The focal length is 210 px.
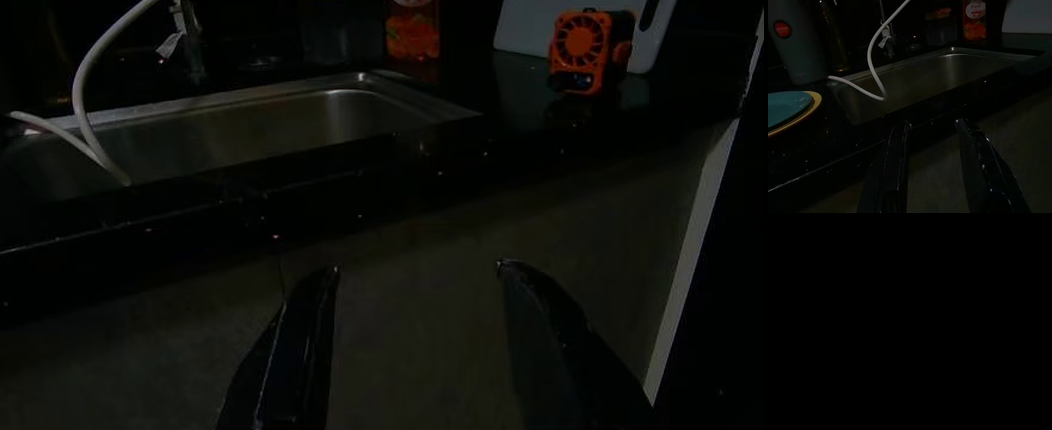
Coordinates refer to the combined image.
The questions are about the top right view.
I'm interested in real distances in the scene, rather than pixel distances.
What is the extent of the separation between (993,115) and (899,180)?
377 millimetres

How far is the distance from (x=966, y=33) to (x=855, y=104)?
1.671ft

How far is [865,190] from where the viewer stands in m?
0.068

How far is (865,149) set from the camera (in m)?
0.275

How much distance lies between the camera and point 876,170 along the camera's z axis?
7.4cm

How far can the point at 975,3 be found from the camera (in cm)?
75.0

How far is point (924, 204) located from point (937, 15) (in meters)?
0.670

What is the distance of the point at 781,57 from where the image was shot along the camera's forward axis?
58.7cm

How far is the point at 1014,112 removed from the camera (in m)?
0.446

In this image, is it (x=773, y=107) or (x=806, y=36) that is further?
(x=806, y=36)

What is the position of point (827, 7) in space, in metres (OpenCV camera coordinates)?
(-0.238, -0.289, 0.600)

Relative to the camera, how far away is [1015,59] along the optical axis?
609 mm

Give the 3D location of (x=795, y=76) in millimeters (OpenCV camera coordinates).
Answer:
(-324, -86, 599)

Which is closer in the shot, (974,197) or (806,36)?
(974,197)

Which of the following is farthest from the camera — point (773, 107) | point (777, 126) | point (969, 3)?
point (969, 3)

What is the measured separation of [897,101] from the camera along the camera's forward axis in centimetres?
77.4

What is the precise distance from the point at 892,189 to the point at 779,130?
0.306 m

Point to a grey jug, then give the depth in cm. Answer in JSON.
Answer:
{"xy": [791, 35], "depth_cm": 55.1}
